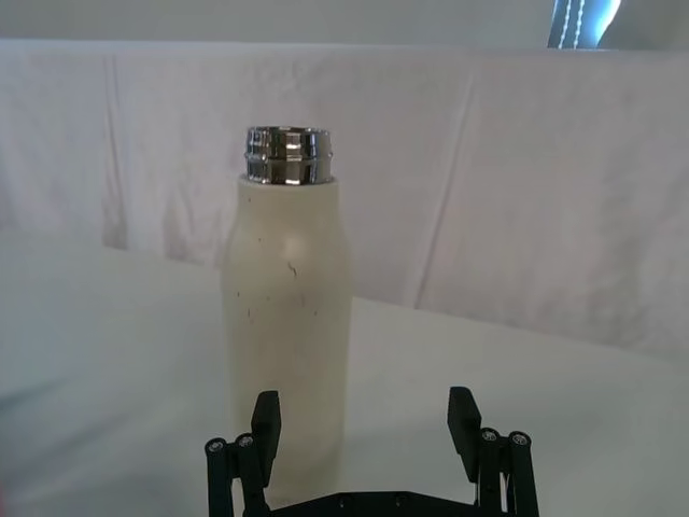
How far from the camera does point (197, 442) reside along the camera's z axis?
0.31 m

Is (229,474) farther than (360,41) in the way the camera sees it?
No

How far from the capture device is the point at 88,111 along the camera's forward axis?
0.68m

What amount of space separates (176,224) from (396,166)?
381 millimetres

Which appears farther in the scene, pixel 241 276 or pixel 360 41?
pixel 360 41

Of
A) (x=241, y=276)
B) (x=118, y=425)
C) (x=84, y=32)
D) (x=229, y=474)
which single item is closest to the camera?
(x=229, y=474)

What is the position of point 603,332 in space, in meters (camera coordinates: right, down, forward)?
(0.320, 0.084, 0.528)

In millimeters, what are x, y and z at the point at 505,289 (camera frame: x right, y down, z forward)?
(203, 31, 546)

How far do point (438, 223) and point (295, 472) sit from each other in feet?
1.27

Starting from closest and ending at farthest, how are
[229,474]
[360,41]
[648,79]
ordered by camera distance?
1. [229,474]
2. [648,79]
3. [360,41]

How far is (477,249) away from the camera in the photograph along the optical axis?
54.0cm

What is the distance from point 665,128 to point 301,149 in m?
0.45

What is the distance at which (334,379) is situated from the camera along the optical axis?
22.8 cm

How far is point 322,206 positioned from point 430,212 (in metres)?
0.37

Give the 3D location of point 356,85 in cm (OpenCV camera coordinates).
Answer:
(1.1, -22.4, 52.6)

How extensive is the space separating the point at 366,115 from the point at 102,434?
17.13 inches

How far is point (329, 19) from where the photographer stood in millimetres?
720

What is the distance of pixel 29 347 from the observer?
40.9cm

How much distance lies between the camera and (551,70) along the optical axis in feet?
1.50

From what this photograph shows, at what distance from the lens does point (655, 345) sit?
51.4cm

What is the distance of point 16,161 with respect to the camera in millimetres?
755

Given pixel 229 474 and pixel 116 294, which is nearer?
pixel 229 474

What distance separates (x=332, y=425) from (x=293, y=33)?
725 millimetres
